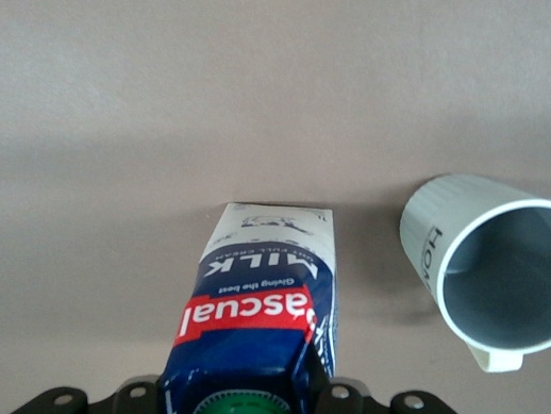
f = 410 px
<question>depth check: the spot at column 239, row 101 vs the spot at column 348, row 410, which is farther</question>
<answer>spot at column 239, row 101</answer>
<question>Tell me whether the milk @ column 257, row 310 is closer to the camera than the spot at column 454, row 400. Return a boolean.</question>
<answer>true</answer>
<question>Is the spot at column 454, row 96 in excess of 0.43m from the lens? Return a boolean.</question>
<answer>false</answer>
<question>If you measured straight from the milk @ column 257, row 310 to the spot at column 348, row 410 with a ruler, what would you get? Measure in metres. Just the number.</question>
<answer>0.045</answer>
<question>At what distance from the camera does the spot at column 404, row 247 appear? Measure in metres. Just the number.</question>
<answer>0.287</answer>
